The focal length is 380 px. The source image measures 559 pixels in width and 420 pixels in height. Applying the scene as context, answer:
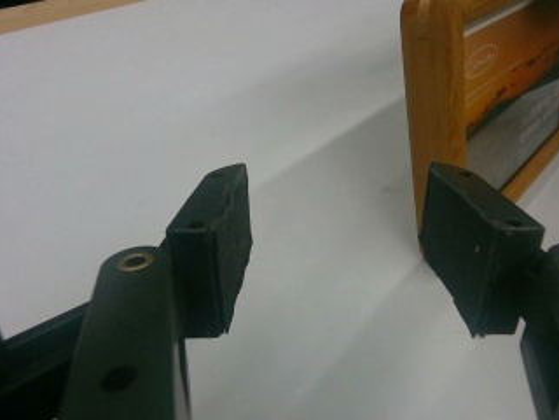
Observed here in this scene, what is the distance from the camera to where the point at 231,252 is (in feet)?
0.294

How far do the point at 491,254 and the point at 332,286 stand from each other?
10.9 cm

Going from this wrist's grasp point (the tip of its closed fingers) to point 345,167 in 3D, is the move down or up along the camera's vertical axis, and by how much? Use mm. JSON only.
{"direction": "up", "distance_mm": 22}

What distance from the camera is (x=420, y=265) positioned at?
18.8 centimetres

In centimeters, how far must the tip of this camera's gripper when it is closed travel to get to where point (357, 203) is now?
11.1

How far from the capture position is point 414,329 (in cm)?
16.5

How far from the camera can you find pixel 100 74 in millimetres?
286

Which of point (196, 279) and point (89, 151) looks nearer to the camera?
point (196, 279)

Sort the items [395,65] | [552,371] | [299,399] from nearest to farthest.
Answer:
[552,371] → [299,399] → [395,65]

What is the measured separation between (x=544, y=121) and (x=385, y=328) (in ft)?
0.564

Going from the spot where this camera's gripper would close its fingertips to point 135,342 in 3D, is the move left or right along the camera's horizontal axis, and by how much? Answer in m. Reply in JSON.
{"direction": "left", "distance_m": 0.036}

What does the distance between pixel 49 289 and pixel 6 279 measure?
0.80 inches

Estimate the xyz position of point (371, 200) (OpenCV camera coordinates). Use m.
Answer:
(0.053, -0.006, 0.216)

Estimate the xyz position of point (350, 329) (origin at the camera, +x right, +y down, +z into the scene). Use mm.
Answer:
(31, 53, 165)

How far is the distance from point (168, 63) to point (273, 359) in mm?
241

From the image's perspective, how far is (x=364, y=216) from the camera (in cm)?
20.8

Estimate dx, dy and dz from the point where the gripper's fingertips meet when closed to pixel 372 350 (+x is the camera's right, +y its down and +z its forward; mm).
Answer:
(26, 65, 52)

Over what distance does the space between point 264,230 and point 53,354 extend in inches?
5.32

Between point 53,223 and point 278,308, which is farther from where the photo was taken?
point 53,223

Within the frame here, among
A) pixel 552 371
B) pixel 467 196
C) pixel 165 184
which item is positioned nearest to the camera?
pixel 552 371

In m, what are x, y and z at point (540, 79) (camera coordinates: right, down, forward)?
(0.152, -0.076, 0.207)

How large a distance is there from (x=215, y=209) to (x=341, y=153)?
0.170m

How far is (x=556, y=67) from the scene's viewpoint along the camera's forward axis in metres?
0.217

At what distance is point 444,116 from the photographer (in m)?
0.147

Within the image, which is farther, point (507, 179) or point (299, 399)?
point (507, 179)

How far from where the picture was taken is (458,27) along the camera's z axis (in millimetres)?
138

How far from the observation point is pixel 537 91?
0.207 metres
